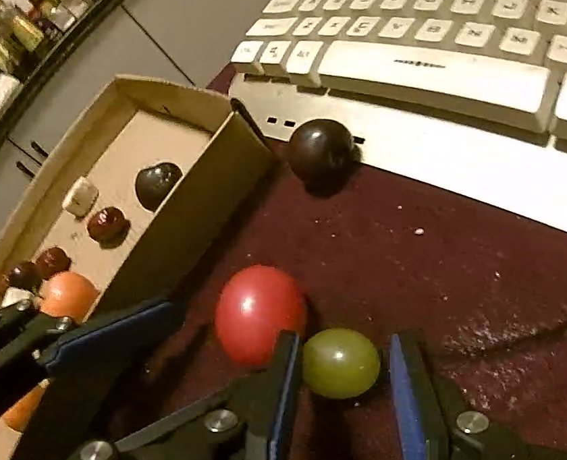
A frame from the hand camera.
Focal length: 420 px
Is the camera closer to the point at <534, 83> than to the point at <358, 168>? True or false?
True.
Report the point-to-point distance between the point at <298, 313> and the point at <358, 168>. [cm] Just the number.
6.8
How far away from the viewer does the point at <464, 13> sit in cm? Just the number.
13.9
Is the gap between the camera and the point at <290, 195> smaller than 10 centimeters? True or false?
False.
